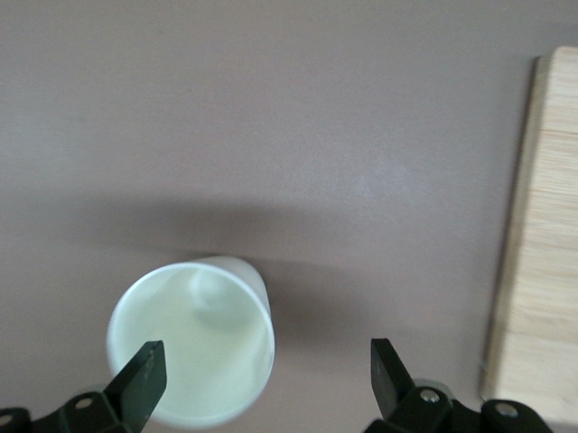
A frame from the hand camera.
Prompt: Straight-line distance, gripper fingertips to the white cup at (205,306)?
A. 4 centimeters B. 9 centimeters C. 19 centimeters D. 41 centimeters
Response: B.

